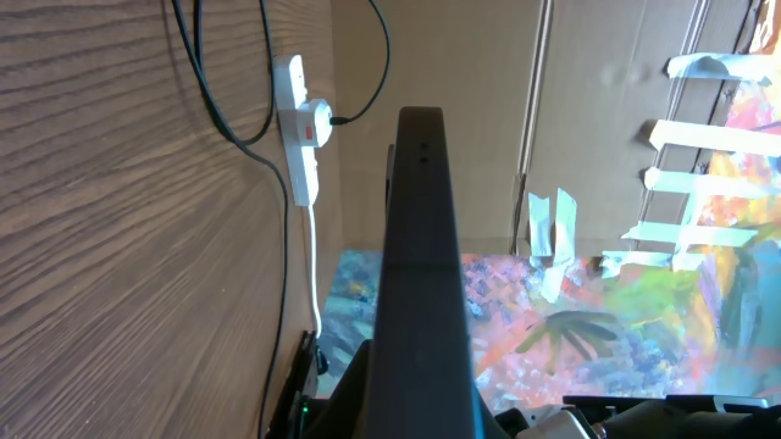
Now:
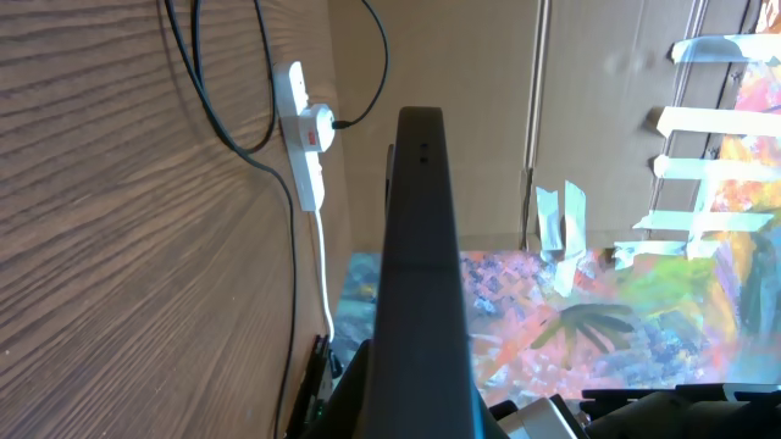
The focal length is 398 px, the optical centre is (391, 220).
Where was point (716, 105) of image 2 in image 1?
[708, 121]
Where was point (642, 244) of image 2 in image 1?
[629, 254]
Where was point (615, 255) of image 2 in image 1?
[603, 264]
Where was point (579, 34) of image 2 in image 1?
[578, 44]
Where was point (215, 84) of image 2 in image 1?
[215, 73]
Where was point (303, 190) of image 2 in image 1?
[297, 185]
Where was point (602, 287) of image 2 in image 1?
[588, 294]
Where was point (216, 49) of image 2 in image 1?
[217, 37]
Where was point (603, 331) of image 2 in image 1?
[587, 338]
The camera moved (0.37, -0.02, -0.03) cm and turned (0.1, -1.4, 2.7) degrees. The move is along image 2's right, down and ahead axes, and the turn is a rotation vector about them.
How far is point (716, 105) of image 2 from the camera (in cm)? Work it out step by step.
Match in image 1: (708, 121)
Lens distortion: small
Without the rotation = (708, 121) rotated by (-0.1, 1.4, -2.7) degrees = (719, 104)
Parallax in x = 719 − 716 = 3 px, too small to triangulate
Estimated depth ≈ 86.0 cm
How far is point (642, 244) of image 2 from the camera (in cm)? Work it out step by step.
Match in image 1: (629, 254)
Lens distortion: small
Without the rotation = (629, 254) rotated by (-0.1, 1.4, -2.7) degrees = (644, 244)
Parallax in x = 644 − 642 = 2 px, too small to triangulate
Estimated depth ≈ 101.4 cm
